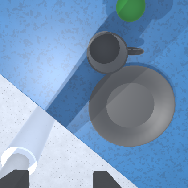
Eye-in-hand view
> Right or left: which way to slide the gripper toward the ball?
Right.
> According to the camera on the gripper, do we move up or down to point at the mug?
Up.
> How far ahead of your fingertips is the plate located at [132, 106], counting only the way the gripper faces? (Unit: centimeters)
39.9 centimeters.
> By how much should the gripper move forward to bring its tips level with the mug? (Unit: centimeters)
39.7 centimeters.
> What lateral offset do the fingertips have to make up to be aligned with the plate? (Unit: centimeters)
Right 11.6 centimeters.
> At what distance from the camera does the ball appear? (Unit: centimeters)
39.8 centimeters.
> What is the lateral distance, with direction, from the gripper tips to the mug? (Unit: centimeters)
Right 5.9 centimeters.
